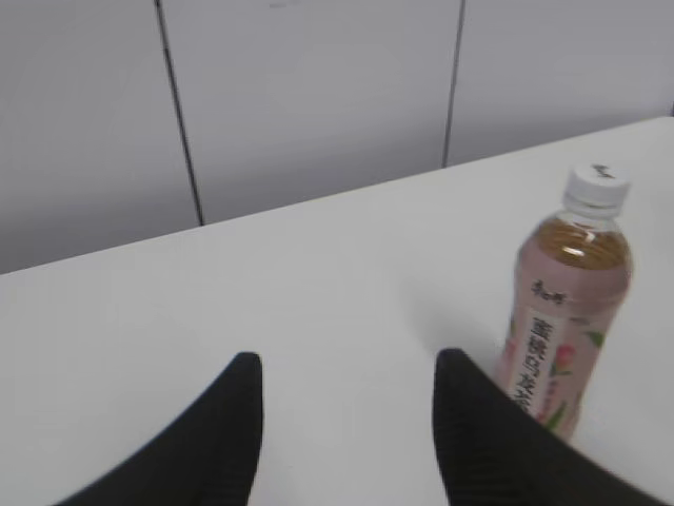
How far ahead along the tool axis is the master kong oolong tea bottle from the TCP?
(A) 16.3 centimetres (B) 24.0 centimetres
A
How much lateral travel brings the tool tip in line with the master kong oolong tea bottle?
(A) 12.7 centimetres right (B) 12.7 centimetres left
A
